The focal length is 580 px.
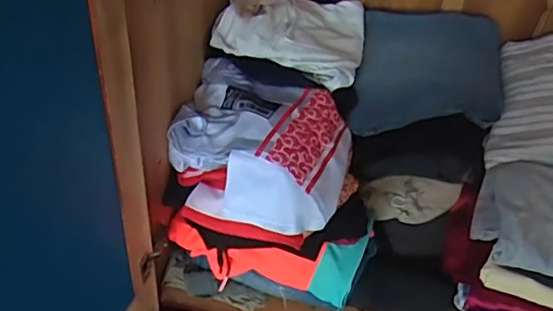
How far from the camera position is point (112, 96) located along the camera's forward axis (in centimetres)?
65.1

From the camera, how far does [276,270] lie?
0.915m

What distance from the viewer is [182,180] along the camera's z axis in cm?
90.6

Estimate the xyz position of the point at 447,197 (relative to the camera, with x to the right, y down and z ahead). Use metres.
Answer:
(0.303, 0.074, 1.030)

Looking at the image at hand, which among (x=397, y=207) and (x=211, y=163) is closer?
(x=211, y=163)

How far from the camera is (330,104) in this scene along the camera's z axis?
2.990 ft

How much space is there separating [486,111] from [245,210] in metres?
0.444

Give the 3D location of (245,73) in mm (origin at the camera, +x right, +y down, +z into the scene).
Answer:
(-50, -132, 946)

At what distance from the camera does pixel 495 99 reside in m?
1.003

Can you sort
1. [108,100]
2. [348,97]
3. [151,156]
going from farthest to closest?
[348,97] → [151,156] → [108,100]

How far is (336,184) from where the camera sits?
2.926 feet

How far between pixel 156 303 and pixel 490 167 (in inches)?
23.22

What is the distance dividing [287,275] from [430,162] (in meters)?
0.305

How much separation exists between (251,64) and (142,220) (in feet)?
1.007

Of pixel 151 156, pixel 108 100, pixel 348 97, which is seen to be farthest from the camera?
pixel 348 97

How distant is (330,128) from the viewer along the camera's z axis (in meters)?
0.901

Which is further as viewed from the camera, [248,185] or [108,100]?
[248,185]

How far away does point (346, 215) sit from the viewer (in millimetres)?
912

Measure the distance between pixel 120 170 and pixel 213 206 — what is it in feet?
0.694

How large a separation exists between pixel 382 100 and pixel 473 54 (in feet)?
0.647

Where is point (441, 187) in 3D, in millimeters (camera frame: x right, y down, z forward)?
(288, 56, 1017)

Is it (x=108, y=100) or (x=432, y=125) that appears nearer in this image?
(x=108, y=100)

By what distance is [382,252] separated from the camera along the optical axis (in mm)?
1004
